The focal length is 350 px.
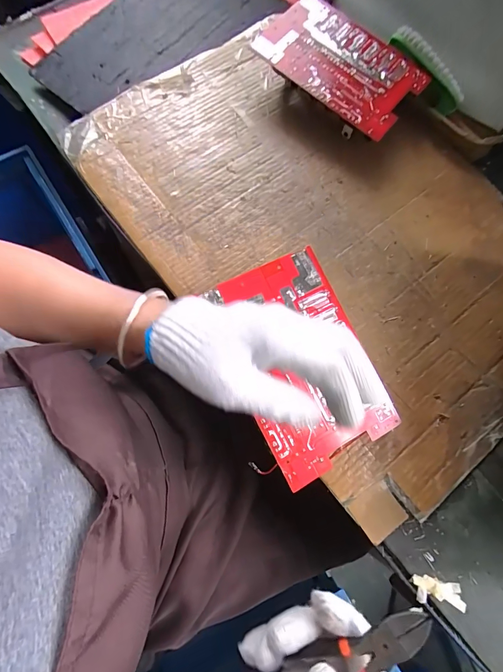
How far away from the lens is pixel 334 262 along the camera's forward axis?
409 millimetres

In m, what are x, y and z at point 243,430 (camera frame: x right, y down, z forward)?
(-0.011, 0.132, 0.476)

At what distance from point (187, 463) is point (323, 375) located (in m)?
0.32

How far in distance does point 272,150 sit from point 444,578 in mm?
507

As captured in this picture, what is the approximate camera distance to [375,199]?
43.5 cm

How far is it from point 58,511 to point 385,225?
0.42 metres

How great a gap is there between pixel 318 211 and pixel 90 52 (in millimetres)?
494

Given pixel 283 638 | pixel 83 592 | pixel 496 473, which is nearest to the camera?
pixel 83 592

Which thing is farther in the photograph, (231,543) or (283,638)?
(231,543)

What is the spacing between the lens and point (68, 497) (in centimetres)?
20.0

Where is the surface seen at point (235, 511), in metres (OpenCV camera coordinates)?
(-0.021, 0.231, 0.448)

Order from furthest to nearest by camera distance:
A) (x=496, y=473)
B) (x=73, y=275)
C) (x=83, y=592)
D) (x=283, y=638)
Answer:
(x=496, y=473), (x=73, y=275), (x=283, y=638), (x=83, y=592)

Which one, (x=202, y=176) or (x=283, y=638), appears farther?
(x=202, y=176)

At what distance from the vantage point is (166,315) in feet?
0.74

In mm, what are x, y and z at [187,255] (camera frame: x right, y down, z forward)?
(-74, -93, 405)

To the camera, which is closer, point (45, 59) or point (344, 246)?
point (344, 246)

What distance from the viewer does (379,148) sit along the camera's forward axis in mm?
432

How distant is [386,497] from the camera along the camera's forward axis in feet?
1.11

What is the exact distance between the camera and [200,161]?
43.8cm

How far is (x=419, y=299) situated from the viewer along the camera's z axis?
398 mm

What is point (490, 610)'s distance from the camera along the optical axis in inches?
12.31

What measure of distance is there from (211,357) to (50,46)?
2.371 feet

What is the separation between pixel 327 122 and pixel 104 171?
0.28 meters
